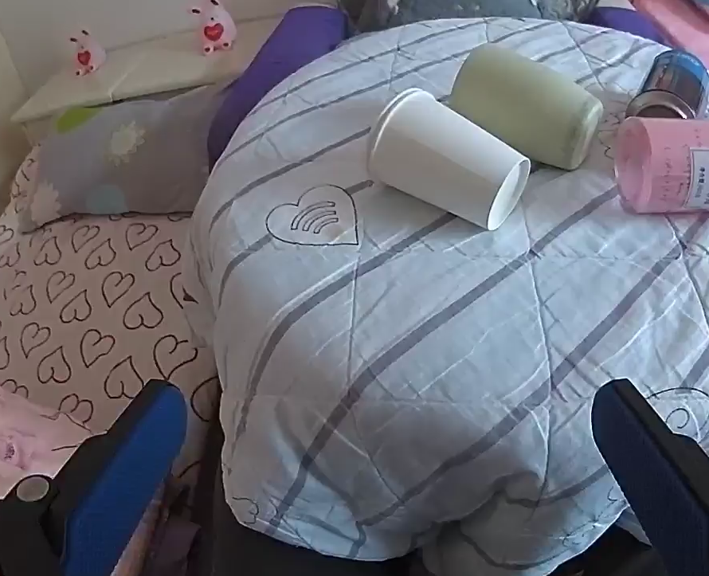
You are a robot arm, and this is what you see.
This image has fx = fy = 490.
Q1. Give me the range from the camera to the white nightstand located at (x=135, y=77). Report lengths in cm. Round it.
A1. 126cm

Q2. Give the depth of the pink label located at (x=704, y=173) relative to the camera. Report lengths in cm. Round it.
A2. 26cm

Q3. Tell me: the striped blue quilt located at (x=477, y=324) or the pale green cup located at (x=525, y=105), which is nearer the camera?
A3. the striped blue quilt

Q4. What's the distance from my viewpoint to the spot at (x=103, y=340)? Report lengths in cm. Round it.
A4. 87cm

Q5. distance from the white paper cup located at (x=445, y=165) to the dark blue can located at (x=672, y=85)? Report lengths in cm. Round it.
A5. 21cm

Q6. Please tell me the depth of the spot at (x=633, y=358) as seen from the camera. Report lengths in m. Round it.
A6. 0.24m

